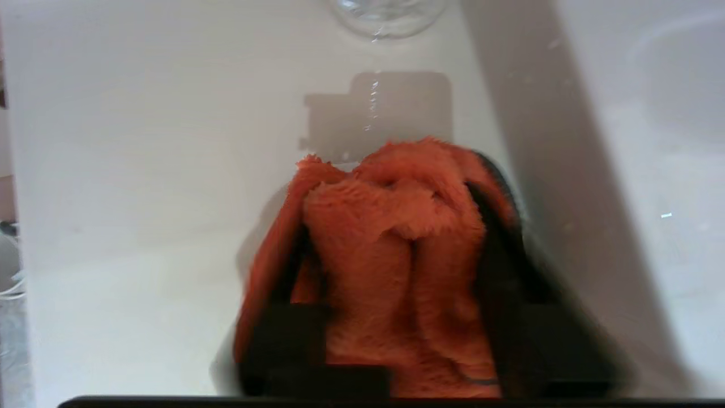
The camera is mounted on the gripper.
(1) What depth does the camera see the point at (61,103) at?
Solution: 0.191m
(2) How far is it from the point at (184,311) over to the point at (250,214)?
Solution: 0.054m
(3) Distance of the point at (200,134) relative to the point at (24,223)?
Solution: 0.094m
(4) What's the camera depth reading for the point at (250,214)?
Solution: 0.180m
(5) Compute the depth of the point at (184,311) in camera coordinates.
Solution: 0.171m
